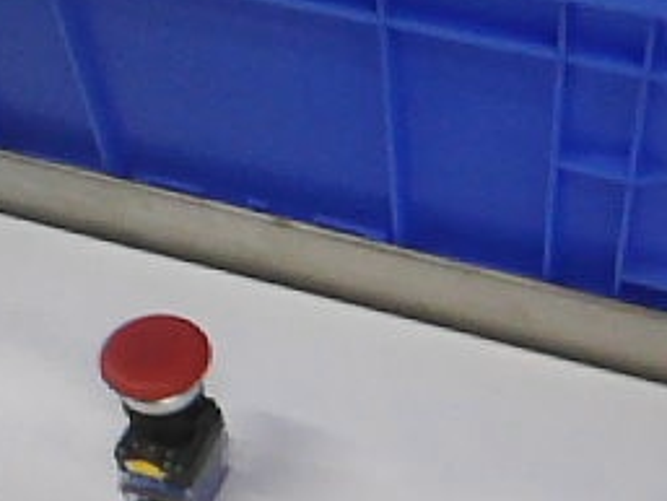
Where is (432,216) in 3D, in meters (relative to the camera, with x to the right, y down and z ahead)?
(0.039, -0.013, 0.498)

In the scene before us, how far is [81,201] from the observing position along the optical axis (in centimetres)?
56.5

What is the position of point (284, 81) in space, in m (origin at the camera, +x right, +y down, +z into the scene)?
(-0.018, -0.062, 0.473)

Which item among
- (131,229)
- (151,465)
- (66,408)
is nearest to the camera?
(151,465)

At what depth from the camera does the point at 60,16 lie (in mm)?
487

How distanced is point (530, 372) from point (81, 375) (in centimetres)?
18.0

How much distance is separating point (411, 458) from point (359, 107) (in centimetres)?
13.1

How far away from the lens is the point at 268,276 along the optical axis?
0.547 metres

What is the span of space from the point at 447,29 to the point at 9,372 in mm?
230

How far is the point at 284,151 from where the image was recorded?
1.656 ft

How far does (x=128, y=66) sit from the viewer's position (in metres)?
0.503

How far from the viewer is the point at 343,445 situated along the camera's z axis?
478mm

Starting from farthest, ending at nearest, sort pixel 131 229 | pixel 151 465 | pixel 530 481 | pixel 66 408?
pixel 131 229, pixel 66 408, pixel 530 481, pixel 151 465

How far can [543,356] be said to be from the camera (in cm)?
50.6

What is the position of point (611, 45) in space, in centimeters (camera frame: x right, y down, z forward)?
(8.6, -6.3, 39.5)

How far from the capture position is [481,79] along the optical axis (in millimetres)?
430

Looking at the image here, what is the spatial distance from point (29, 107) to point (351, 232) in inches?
5.88

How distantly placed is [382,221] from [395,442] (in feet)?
0.300

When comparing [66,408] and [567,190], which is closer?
[567,190]

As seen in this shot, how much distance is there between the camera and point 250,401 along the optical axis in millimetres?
497

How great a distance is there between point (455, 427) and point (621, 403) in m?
0.065

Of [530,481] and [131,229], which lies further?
[131,229]

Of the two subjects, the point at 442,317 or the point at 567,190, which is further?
the point at 442,317
